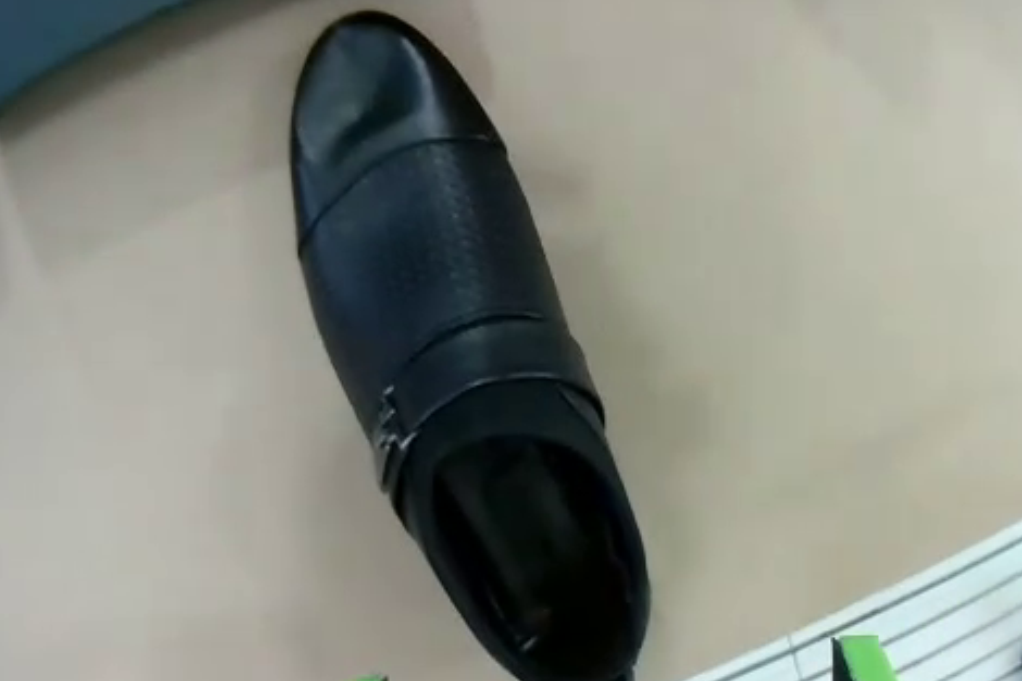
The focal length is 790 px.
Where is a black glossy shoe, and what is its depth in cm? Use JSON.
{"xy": [457, 357], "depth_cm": 24.5}
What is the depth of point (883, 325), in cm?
35.4
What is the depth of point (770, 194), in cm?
33.0
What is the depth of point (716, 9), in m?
0.31
